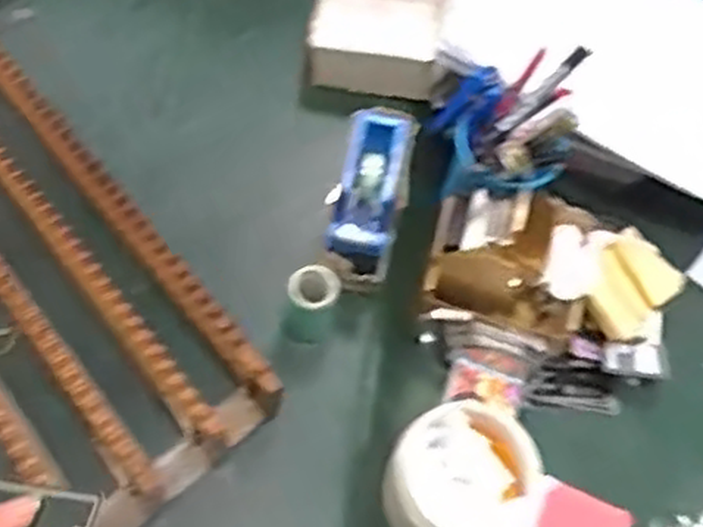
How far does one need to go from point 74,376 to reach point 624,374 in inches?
16.84

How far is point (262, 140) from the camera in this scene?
29.97 inches

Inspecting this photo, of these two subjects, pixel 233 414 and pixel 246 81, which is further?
pixel 246 81

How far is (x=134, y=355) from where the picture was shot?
602 millimetres

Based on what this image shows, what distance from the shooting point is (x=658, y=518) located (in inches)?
26.99

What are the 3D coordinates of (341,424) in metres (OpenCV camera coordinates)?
(-0.009, 0.122, 0.655)

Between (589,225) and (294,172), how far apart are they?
26.0cm

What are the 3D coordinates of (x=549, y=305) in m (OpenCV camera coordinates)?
(0.159, 0.032, 0.695)

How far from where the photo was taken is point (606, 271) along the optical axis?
2.307 feet

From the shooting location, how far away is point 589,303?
69.1 centimetres

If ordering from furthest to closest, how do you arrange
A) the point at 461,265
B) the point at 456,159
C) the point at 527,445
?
the point at 456,159, the point at 461,265, the point at 527,445

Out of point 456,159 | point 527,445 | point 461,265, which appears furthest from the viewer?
point 456,159

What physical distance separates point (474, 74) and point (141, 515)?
43.3 cm

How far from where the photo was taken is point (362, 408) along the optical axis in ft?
2.195

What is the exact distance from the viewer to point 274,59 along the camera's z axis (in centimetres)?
79.9

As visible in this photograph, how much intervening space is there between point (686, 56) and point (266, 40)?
0.404 meters

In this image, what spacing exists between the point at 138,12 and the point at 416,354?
0.430 metres

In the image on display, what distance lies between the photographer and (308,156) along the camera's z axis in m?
0.757

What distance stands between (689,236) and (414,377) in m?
0.303

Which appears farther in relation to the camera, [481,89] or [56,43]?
[56,43]

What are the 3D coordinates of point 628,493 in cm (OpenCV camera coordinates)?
(21.5, 17.7, 69.1)

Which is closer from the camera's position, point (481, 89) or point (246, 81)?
point (481, 89)

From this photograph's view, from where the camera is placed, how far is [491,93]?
2.290 feet
